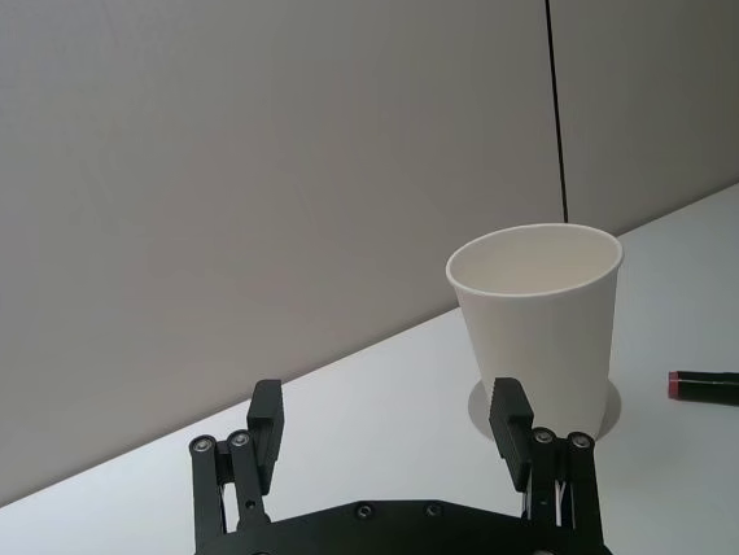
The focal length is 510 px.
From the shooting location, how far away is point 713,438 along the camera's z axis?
271 mm

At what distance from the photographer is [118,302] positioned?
35.9cm

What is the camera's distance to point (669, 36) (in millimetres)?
477

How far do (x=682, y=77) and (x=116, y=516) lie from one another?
2.016 ft

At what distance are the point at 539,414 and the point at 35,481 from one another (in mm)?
364

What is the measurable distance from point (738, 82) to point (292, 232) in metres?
0.49

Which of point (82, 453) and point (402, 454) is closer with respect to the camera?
point (402, 454)

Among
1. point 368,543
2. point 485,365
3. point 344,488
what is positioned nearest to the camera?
point 368,543

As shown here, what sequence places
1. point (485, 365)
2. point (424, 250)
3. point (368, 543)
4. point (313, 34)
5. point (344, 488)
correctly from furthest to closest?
point (424, 250)
point (313, 34)
point (344, 488)
point (485, 365)
point (368, 543)

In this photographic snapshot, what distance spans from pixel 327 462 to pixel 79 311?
0.655ft

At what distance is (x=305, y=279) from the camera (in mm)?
411

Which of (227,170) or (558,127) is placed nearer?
(227,170)

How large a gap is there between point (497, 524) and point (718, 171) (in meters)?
0.61

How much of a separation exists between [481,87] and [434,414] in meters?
0.26

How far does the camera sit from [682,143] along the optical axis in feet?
1.73

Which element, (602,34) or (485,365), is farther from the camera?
(602,34)

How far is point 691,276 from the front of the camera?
42.2 centimetres

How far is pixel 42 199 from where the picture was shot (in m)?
0.32

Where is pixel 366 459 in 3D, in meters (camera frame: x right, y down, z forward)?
(-0.002, 0.116, 0.322)

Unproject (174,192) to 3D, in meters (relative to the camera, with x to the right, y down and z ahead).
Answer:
(-0.134, -0.058, 0.352)

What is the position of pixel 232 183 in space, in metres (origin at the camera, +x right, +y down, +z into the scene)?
(-0.098, -0.067, 0.365)

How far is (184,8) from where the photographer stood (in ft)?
1.05

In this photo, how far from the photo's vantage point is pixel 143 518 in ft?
1.05
